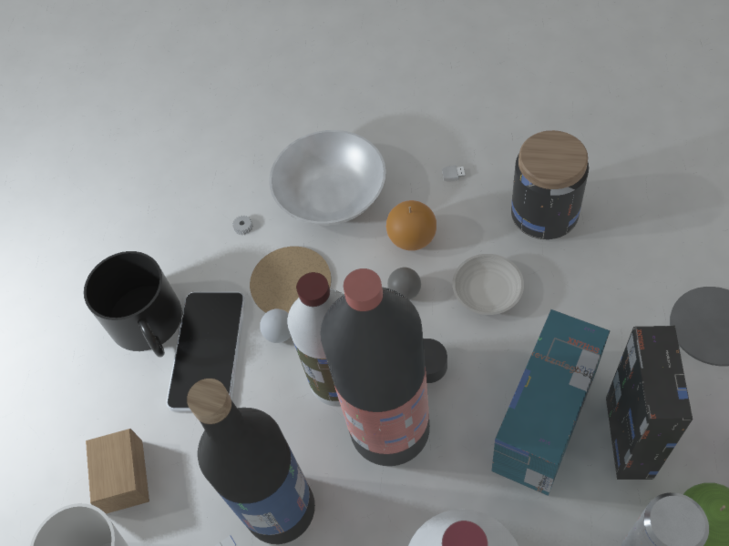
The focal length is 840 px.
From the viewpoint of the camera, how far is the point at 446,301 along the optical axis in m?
0.994

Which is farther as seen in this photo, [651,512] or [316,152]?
[316,152]

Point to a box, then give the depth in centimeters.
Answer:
[647,402], 72.9 centimeters

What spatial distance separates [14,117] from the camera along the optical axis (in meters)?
1.218

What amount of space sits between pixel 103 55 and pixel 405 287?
63.5cm

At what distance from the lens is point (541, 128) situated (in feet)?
3.658

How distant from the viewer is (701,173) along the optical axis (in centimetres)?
105.4

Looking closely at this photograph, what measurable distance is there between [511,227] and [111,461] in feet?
1.770

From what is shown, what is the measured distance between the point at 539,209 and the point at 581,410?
233mm

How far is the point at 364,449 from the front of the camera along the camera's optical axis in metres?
0.874

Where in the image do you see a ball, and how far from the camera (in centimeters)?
(275,326), 95.5 centimeters

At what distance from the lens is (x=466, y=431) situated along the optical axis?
0.909 meters

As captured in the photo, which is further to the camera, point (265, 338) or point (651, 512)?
point (265, 338)

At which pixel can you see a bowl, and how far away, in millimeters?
(487, 284), 996 millimeters

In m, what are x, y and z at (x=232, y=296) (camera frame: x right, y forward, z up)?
(-0.159, 1.016, -0.028)

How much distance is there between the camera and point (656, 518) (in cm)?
71.4

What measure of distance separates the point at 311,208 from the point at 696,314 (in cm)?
48.0

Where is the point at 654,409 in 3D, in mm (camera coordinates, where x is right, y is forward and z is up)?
(251, 725, -119)

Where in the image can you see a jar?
(549, 184)

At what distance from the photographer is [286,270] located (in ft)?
3.388

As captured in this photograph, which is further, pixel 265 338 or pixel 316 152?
pixel 316 152
